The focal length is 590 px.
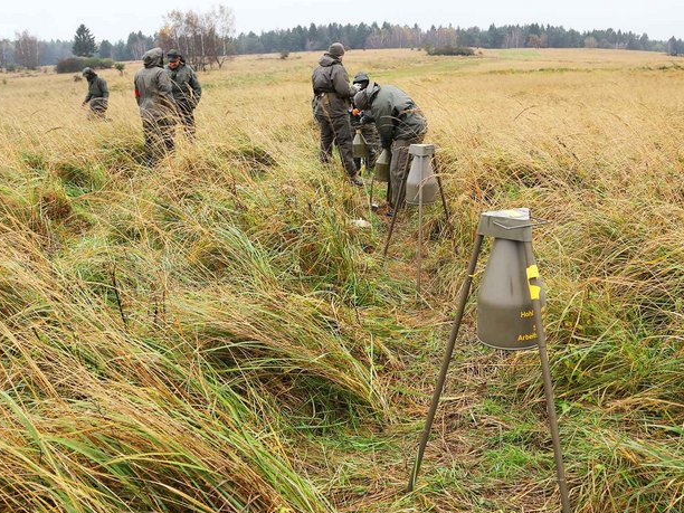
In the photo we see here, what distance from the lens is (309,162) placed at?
6649mm

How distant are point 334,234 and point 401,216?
2.24 metres

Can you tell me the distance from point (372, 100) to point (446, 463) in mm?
4269

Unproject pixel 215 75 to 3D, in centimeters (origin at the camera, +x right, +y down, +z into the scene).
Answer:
(-879, -1253, 4070)

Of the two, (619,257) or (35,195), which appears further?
(35,195)

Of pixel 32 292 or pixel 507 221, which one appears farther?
pixel 32 292

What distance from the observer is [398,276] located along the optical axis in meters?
4.58

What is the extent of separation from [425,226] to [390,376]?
2.65 meters

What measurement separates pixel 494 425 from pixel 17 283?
235 centimetres

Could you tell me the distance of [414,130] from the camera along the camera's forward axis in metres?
5.87

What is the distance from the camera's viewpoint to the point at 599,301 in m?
3.22

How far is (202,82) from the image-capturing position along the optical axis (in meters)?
33.9

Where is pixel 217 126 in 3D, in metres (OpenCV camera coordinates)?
(-1.66, -1.73, 7.84)

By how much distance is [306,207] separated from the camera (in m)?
4.31

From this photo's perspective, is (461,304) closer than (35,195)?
Yes

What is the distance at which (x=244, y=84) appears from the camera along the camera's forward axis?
29685 millimetres

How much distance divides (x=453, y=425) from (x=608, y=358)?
0.85 metres

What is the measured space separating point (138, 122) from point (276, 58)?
62.0 meters

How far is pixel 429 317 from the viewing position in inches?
155

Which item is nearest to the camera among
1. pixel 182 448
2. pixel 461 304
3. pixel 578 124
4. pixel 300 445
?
pixel 182 448

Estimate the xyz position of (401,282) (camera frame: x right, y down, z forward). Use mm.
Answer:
(444, 192, 4419)

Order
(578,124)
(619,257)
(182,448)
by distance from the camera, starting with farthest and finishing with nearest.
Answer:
(578,124) > (619,257) > (182,448)

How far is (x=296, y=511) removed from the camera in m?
1.81
